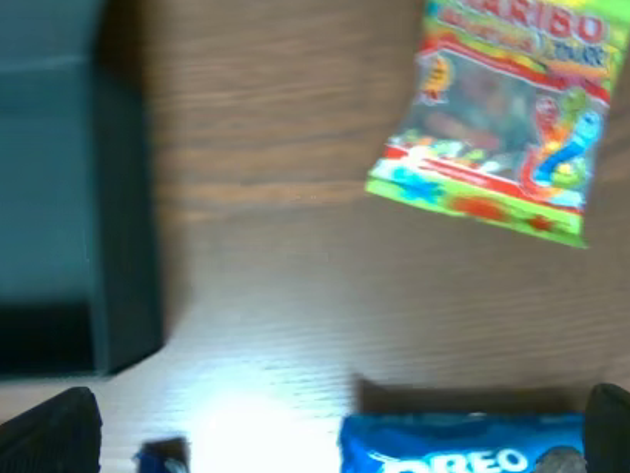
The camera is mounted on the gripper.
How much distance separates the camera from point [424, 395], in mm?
Roughly 341 millimetres

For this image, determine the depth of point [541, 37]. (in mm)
Roughly 317 millimetres

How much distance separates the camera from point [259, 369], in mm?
Roughly 353 millimetres

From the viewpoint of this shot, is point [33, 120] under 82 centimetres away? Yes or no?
Yes

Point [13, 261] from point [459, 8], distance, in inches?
Roughly 14.0 inches

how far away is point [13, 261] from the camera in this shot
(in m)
Roughly 0.368 metres

